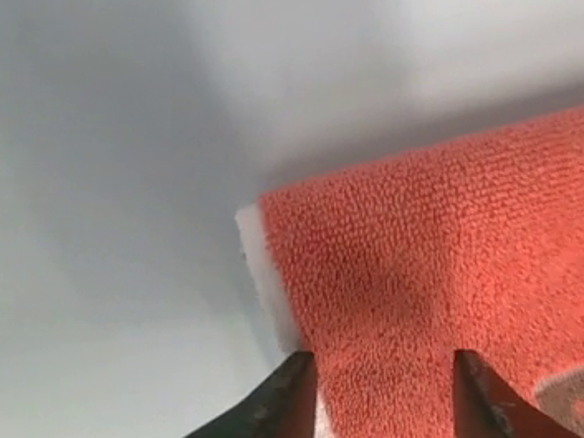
1. Order point (502, 232) and point (560, 430) by distance to the camera: which is closest?
point (560, 430)
2. What's the range from the camera to point (0, 228) (inches)? Digits only.
5.9
3. What's the as-the-crow-flies distance from point (510, 61) to point (0, 228) (inches)? Digits only.
4.6
